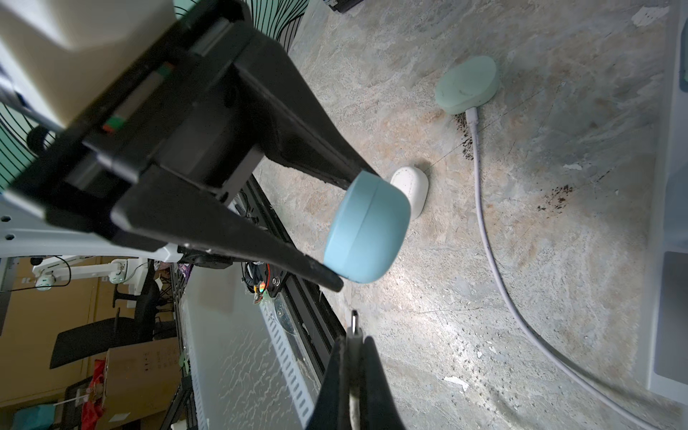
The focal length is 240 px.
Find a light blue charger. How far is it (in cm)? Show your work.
Location: (369, 227)
Edge pixels: (347, 278), (389, 183)
Span in pixels = sqrt((389 - 347)^2 + (278 - 183)^2) = 104 px
True span ≈ 3.8 cm
Distance from the camera = focal length * true span / span in pixels = 240 * 3.8 / 104 = 8.8 cm
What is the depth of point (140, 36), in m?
0.076
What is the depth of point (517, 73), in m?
0.237
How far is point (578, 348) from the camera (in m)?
0.180
